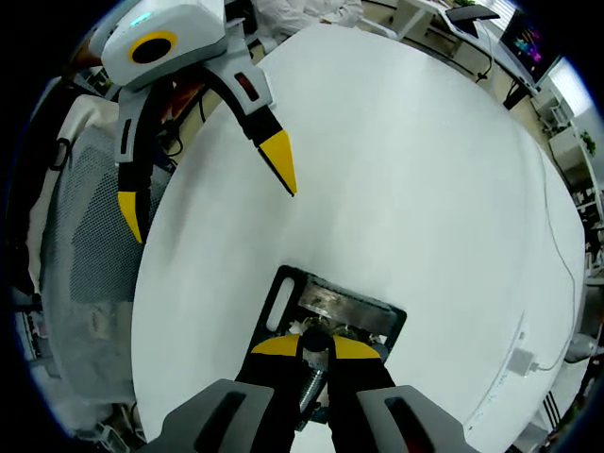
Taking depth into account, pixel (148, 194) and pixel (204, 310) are 5.2in apart.
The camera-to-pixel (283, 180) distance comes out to 5.3in.
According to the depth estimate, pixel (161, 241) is 7.7in from the camera.
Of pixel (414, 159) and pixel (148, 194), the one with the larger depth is pixel (414, 159).
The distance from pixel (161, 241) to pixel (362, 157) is 10.0in.
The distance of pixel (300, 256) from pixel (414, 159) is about 6.8in.
